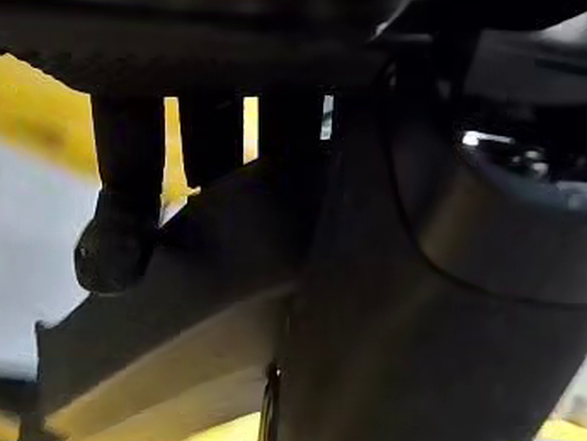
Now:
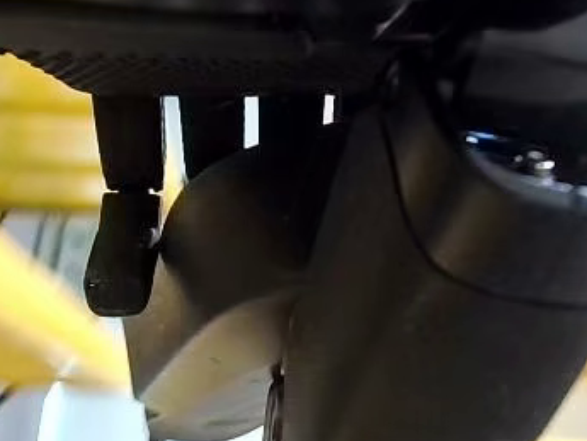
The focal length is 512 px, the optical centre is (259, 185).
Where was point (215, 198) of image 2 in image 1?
moved
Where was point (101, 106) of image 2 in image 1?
on the gripper
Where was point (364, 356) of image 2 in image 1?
on the gripper
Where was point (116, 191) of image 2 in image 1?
on the gripper
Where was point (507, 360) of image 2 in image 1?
on the gripper
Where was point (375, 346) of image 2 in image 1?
on the gripper
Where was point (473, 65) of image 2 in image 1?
on the gripper
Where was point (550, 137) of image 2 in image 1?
on the gripper
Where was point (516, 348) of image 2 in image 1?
on the gripper
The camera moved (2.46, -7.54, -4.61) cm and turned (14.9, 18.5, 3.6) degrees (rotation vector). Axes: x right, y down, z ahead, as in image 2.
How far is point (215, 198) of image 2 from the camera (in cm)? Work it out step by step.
Same point in image 1: it moved, so can't triangulate
Estimated depth ≈ 10.9 cm
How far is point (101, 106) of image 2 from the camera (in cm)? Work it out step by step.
Same point in image 1: it moves with the camera, so can't triangulate
Estimated depth ≈ 12.3 cm
